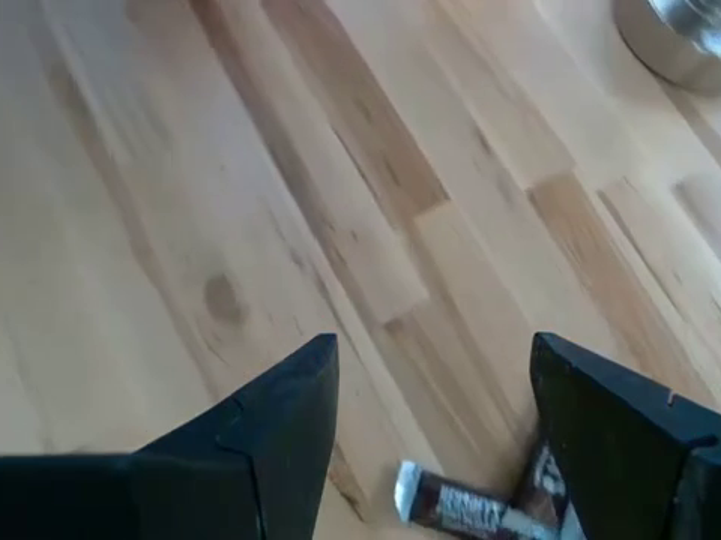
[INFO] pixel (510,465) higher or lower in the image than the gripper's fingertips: lower
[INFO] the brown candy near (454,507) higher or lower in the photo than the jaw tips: lower
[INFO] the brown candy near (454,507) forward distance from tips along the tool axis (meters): 0.100
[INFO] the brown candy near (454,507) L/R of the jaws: right
